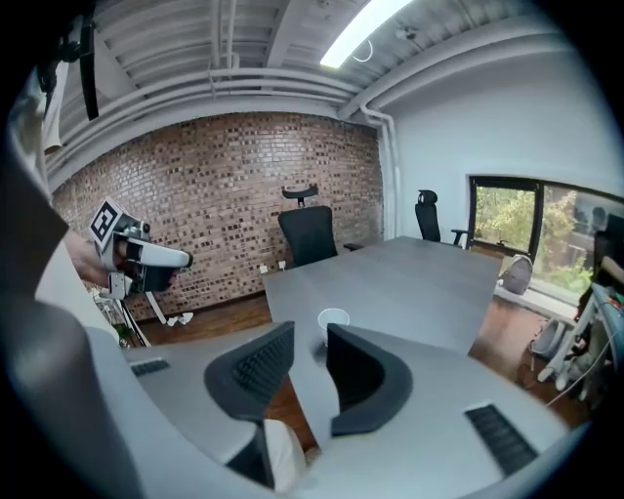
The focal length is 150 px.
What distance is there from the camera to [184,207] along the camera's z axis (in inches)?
52.91

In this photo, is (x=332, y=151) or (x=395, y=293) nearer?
(x=395, y=293)

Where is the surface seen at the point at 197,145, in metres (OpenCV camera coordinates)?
(-1.319, -1.217, 1.226)

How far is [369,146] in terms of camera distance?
7.092 feet

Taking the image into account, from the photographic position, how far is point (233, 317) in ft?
5.13

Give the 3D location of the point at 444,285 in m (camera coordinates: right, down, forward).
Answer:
(0.565, 0.152, 0.491)

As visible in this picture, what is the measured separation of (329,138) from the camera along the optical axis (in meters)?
1.85

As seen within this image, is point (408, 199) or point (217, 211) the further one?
point (408, 199)

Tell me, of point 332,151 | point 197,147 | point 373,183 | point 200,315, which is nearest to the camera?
point 197,147

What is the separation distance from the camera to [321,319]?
35.4cm

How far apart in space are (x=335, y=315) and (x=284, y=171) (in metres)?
1.84

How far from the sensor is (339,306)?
1.667 ft

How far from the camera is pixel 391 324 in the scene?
0.39 meters

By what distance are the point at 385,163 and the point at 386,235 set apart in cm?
130.7

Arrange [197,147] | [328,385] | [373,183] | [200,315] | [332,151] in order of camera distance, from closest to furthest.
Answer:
1. [328,385]
2. [197,147]
3. [200,315]
4. [332,151]
5. [373,183]

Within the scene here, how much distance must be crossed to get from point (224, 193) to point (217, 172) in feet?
0.89

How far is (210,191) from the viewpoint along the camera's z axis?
143.3 centimetres

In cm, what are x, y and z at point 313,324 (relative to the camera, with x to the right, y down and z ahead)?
(0.7, 24.1, 43.9)

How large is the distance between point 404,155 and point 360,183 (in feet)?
2.75

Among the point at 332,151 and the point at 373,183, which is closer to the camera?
the point at 332,151

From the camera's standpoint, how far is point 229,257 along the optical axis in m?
1.69

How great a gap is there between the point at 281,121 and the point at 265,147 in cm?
45.4

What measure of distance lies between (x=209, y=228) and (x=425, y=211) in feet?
7.99
